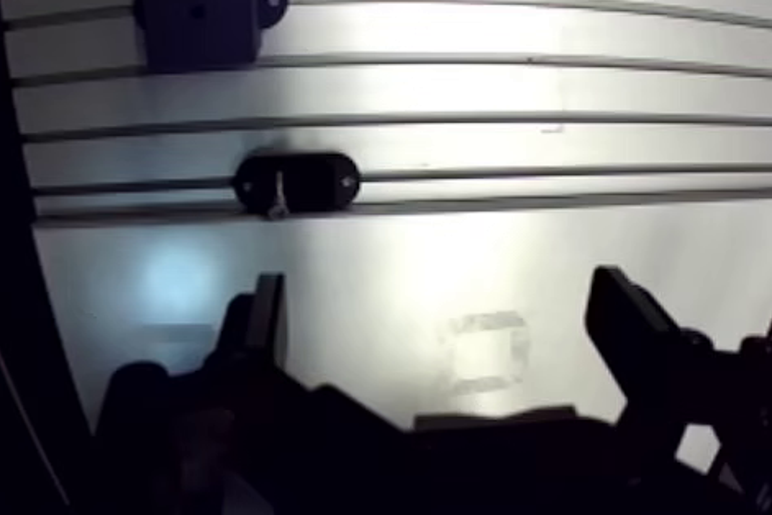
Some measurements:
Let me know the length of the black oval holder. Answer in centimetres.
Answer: 10.6 cm
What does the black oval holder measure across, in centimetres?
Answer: 5.1 cm
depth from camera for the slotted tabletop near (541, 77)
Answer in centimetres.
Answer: 49.6 cm
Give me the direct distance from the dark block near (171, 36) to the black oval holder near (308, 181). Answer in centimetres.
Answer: 17.0 cm
